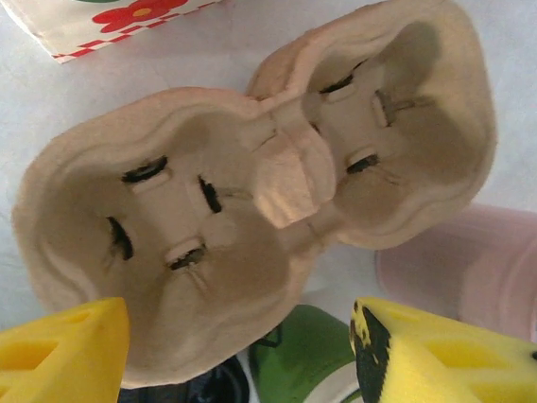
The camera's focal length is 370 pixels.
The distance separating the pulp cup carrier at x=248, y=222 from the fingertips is eight centimetres.
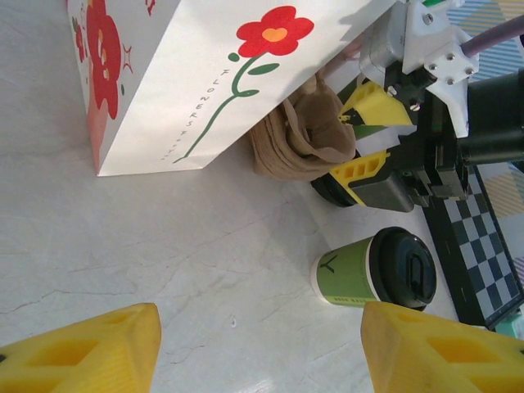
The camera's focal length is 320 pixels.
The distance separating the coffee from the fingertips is twenty-five centimetres.
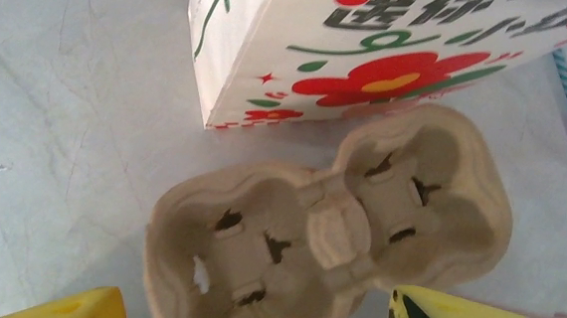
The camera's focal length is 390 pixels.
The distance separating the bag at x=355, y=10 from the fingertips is ten centimetres.
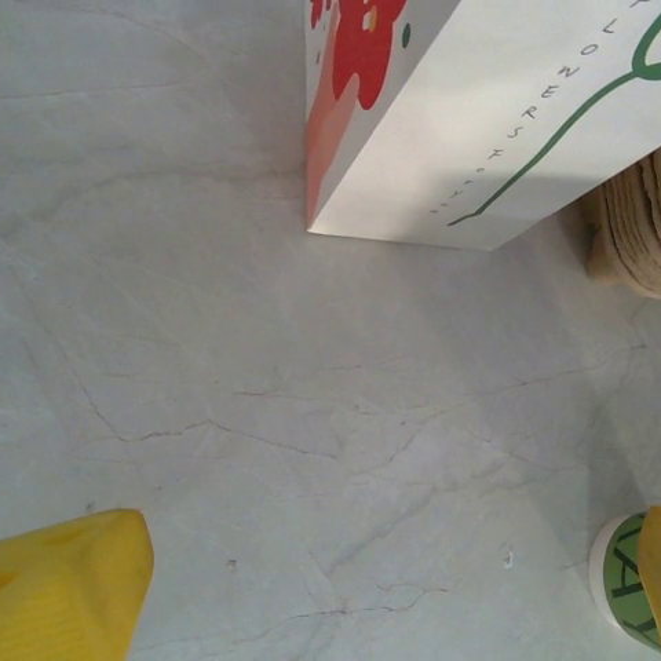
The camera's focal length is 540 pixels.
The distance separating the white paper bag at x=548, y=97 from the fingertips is fifteen centimetres.
